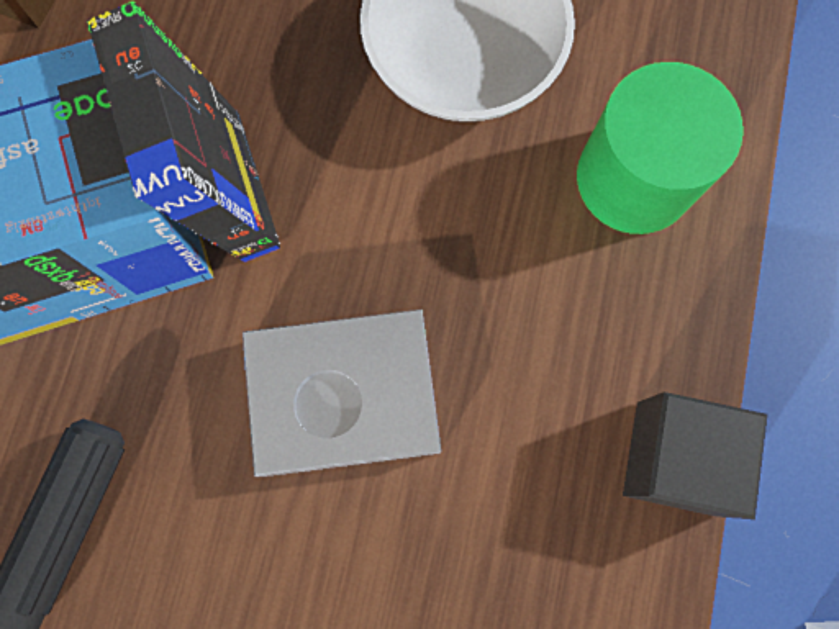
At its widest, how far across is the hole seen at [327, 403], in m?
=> 0.025
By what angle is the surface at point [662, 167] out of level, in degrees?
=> 0
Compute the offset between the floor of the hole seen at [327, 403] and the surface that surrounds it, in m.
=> 0.006
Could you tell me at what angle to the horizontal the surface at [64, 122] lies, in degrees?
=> 0
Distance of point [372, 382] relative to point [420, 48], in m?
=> 0.146
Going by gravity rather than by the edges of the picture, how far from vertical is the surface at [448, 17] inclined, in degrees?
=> 88
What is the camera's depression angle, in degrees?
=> 77
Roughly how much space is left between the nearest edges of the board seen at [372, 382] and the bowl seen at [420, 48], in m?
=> 0.075
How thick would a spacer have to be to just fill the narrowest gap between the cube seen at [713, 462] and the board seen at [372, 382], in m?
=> 0.071
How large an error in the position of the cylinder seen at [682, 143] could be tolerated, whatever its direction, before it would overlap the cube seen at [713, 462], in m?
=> 0.069
